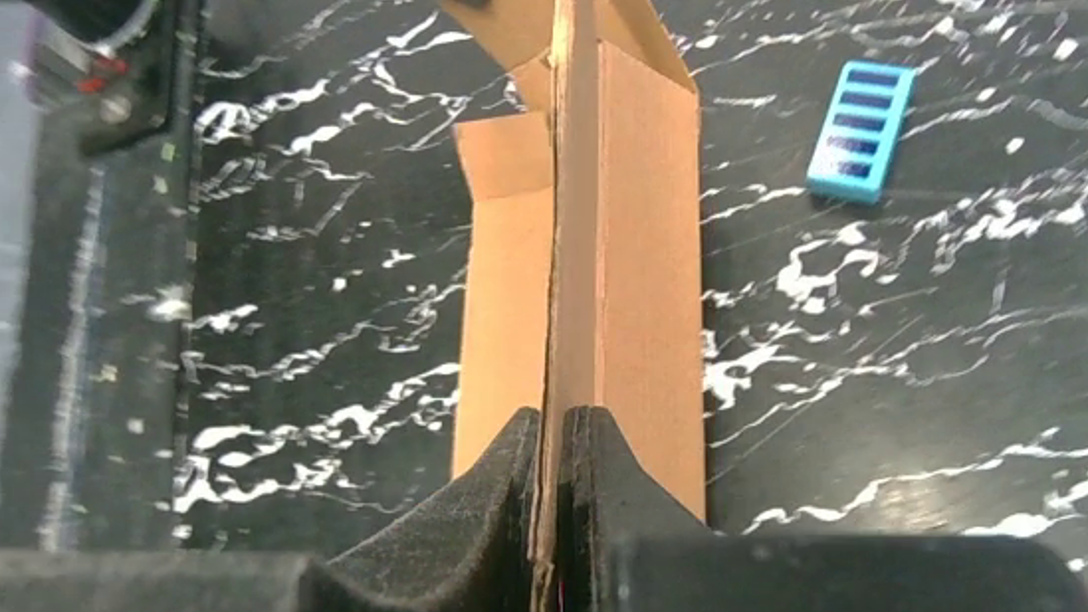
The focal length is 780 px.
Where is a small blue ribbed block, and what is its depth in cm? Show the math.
Location: (853, 151)
Edge pixels: (840, 197), (879, 64)
Size in the image = √((879 - 840)² + (197 - 64)²) = 139 px
Physical size ≈ 6.1 cm
Depth = focal length × physical size / size in the image = 780 × 6.1 / 139 = 34.2 cm
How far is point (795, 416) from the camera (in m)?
0.306
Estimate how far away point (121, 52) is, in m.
0.503
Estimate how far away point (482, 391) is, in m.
0.345
